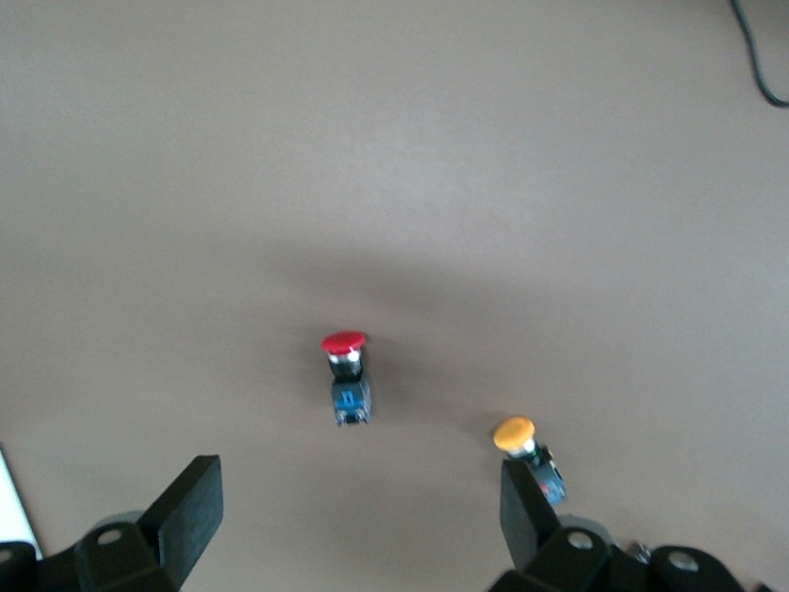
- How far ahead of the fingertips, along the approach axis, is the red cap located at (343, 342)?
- About 25.7 cm, forward only.
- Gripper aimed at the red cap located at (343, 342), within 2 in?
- Yes
